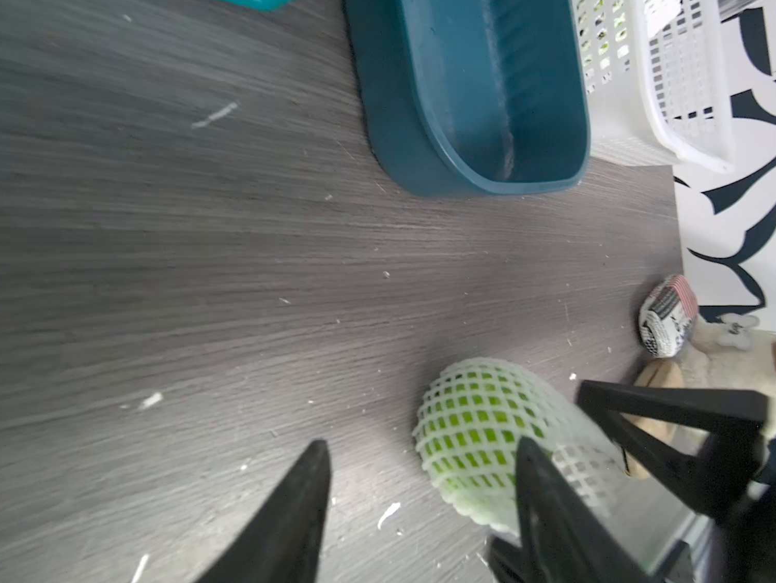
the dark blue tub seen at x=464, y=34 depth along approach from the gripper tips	25.2 cm
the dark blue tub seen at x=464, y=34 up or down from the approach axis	up
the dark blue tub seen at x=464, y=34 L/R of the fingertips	right
